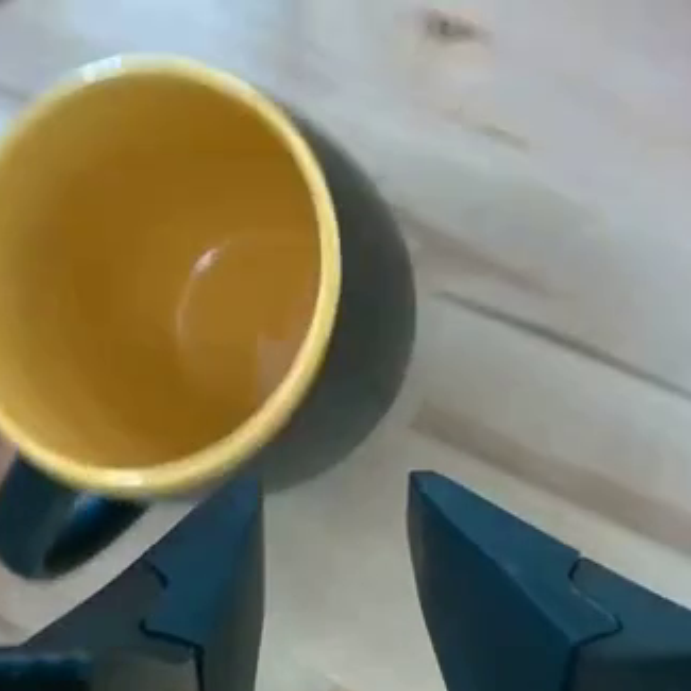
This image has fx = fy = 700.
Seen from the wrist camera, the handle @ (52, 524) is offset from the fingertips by 6.7 centimetres to the left.
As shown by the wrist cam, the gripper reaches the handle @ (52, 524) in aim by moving down.
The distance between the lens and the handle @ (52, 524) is 16.4 centimetres.
